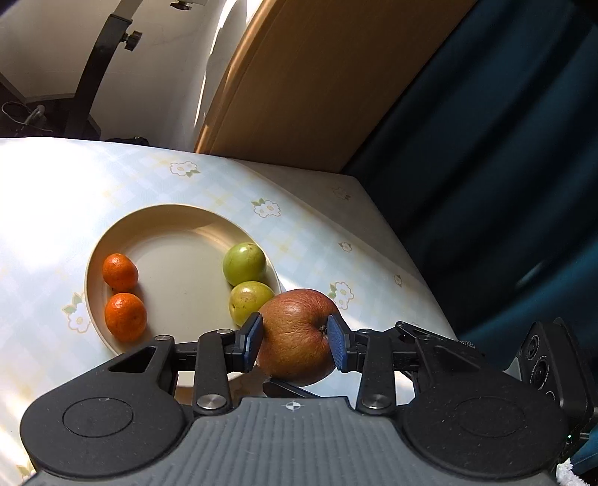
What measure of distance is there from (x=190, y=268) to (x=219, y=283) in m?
0.032

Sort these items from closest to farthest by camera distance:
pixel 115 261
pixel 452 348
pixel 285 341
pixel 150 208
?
pixel 452 348 → pixel 285 341 → pixel 115 261 → pixel 150 208

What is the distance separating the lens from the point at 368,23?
0.291 metres

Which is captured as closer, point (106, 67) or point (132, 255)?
point (132, 255)

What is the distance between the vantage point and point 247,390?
215mm

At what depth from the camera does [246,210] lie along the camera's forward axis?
0.350 meters

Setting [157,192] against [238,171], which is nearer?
[157,192]

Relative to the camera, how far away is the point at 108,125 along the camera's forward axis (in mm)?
711

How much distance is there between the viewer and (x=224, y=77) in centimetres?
35.0

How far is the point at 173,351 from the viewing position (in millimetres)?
85

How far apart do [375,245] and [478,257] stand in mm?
203

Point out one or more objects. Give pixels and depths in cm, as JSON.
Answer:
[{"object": "wrinkled red apple", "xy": [295, 337], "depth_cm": 13.5}, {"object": "beige plate", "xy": [179, 269], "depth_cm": 24.8}]

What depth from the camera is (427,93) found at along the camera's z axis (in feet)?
1.376

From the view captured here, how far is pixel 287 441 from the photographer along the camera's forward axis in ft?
0.161

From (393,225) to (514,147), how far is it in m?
0.304

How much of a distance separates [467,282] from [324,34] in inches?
18.78

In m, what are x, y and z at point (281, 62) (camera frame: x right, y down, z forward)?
(-0.018, -0.262, 0.322)

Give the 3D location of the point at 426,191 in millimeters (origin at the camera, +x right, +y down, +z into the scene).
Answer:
(259, -117, 495)
